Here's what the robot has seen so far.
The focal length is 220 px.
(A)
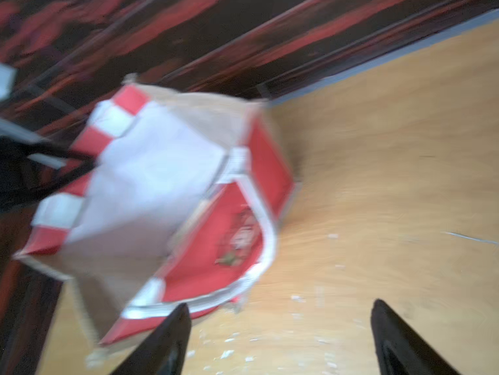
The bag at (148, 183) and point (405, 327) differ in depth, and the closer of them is point (405, 327).
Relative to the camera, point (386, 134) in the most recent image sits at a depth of 36.0 cm.
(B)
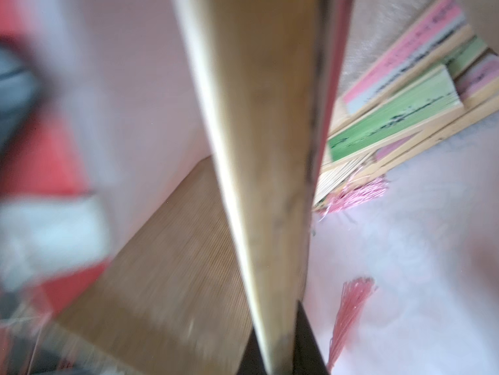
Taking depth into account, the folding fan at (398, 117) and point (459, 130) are 5.0 cm apart.
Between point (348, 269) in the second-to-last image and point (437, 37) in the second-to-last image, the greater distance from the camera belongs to point (437, 37) in the second-to-last image.
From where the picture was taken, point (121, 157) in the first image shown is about 35.5 cm away.
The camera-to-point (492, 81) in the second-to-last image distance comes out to 30.6 cm.
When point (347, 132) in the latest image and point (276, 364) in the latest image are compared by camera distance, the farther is point (347, 132) in the latest image.
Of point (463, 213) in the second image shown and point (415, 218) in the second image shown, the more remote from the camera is point (415, 218) in the second image shown.
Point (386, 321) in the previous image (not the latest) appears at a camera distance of 8.2 cm.
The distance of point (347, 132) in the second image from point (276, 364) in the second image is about 19.3 cm.
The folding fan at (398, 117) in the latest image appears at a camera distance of 17.4 cm.
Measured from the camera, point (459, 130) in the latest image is 16.4 cm away.
